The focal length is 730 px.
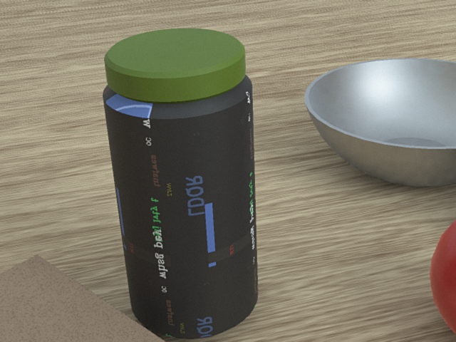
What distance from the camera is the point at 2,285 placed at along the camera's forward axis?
1.330ft

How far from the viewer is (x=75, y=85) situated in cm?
72.4

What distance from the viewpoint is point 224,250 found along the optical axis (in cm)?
36.2

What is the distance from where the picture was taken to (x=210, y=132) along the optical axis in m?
0.329

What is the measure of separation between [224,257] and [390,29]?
0.549m

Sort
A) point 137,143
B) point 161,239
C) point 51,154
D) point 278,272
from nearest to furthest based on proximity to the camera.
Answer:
point 137,143 → point 161,239 → point 278,272 → point 51,154

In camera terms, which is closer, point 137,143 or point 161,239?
point 137,143

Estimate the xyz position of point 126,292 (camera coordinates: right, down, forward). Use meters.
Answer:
(-0.060, 0.072, 0.429)

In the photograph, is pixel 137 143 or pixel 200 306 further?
pixel 200 306

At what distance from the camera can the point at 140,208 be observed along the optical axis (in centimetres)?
35.1

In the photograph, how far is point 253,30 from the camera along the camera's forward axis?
854mm

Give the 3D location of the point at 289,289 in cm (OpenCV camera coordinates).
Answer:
(3.6, 6.9, 42.4)

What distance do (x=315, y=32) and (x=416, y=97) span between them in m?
0.267

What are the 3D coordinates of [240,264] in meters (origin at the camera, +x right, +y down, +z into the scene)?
(0.006, 0.048, 0.375)

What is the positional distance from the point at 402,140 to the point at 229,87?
28.5 cm

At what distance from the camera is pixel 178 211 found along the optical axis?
1.132 ft

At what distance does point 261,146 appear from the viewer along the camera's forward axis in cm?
58.9

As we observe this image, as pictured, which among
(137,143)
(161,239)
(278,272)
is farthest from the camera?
(278,272)

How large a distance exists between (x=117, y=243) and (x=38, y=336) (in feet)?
0.382

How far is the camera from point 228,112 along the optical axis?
0.331 meters

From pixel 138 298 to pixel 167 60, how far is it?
0.132m

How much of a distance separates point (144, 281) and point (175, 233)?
39 millimetres
